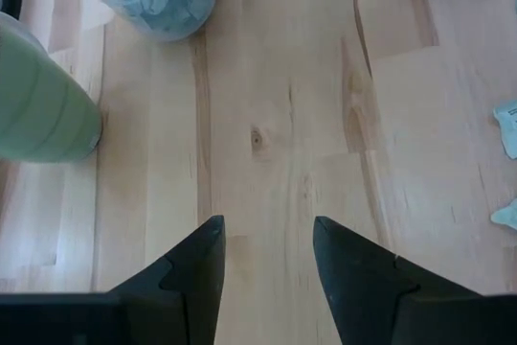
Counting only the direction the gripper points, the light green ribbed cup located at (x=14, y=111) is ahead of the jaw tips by 3.8 inches.
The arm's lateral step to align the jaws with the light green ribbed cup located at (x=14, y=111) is 6.0 inches to the left.
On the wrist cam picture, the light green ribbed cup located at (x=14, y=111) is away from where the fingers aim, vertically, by 1.1 inches up.
